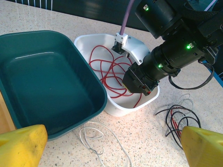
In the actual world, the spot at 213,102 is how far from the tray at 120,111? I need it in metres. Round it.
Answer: 0.45
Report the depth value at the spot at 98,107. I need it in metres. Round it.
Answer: 0.30
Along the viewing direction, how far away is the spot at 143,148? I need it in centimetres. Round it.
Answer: 31
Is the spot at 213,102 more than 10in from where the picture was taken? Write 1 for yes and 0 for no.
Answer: 1
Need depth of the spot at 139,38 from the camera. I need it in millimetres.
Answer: 613
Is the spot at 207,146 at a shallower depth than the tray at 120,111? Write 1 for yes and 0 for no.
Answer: 1
